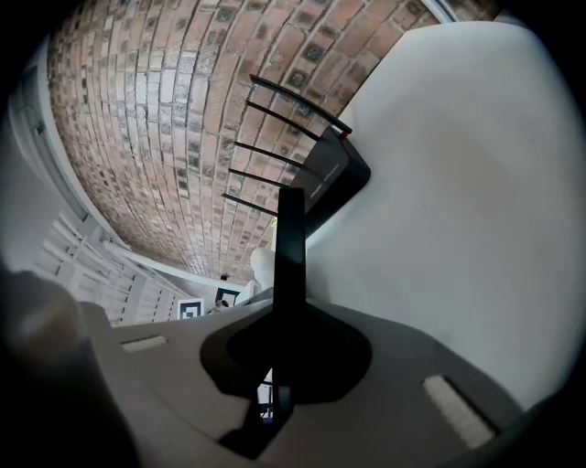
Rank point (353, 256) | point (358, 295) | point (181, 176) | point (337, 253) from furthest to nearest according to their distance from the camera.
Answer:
point (181, 176) > point (337, 253) > point (353, 256) > point (358, 295)

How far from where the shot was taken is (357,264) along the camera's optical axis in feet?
0.519

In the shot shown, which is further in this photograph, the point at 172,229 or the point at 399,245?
the point at 172,229

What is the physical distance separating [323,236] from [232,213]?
569 mm

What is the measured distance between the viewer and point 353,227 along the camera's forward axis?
182mm

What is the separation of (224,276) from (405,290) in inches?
75.82

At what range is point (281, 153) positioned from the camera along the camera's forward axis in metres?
0.421

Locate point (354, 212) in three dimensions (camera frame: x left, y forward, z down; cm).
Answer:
(-8.8, 18.7, -2.7)

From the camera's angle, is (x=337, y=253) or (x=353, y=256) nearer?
(x=353, y=256)

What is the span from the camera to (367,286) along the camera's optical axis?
0.442ft

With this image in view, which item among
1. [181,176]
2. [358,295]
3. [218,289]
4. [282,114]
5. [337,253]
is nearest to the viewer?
[358,295]

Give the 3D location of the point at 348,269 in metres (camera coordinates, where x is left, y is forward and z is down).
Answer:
(-0.072, 0.169, 0.049)

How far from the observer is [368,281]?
13.6 centimetres

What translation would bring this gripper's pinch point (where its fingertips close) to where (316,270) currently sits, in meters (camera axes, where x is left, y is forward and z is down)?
(-0.048, 0.127, 0.014)

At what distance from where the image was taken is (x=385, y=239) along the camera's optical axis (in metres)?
0.133

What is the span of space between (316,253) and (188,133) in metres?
0.549

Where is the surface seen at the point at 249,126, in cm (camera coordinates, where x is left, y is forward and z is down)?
(12.9, 34.9, -31.4)

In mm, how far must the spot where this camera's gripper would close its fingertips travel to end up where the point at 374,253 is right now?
107

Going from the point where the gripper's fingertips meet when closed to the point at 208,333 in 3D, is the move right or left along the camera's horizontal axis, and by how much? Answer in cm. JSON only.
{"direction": "left", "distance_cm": 3.6}

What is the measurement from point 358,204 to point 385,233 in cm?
6.5

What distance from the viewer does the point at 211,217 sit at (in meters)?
0.700

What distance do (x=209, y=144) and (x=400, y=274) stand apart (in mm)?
581

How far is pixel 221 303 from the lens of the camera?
0.819ft

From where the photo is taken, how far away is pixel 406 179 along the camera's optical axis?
121 mm

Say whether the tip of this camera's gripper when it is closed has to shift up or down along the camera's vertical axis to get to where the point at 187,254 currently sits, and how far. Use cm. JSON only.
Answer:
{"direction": "down", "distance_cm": 17.6}

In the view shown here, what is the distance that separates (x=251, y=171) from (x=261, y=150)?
0.175 m
